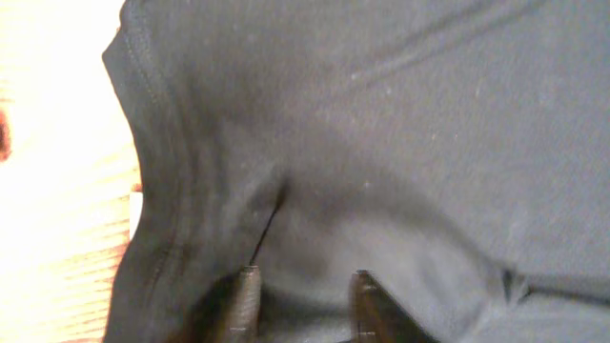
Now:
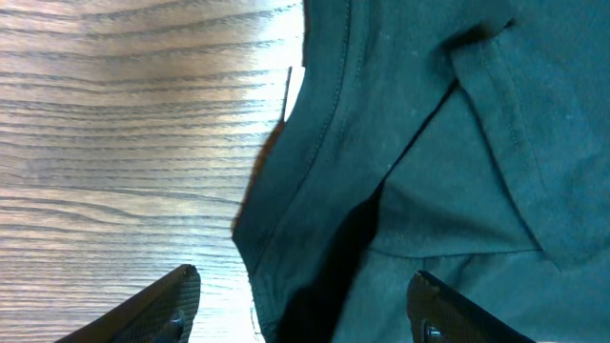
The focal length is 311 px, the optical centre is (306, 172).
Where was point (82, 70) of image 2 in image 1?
out of view
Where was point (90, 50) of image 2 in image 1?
out of view
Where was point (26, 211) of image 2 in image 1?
out of view
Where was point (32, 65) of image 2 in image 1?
out of view
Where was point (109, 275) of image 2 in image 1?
out of view
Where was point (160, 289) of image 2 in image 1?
on the gripper
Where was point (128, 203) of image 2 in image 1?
out of view
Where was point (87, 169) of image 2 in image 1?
out of view
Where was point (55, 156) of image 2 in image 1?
out of view
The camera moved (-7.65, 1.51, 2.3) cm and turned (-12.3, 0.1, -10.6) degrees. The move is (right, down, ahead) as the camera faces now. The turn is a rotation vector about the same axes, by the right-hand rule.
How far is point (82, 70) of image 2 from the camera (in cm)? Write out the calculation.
Match in image 1: out of view, so can't triangulate
Estimated depth ≈ 12.9 cm
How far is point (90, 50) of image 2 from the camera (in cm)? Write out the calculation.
Match in image 1: out of view, so can't triangulate
Estimated depth ≈ 12.7 cm
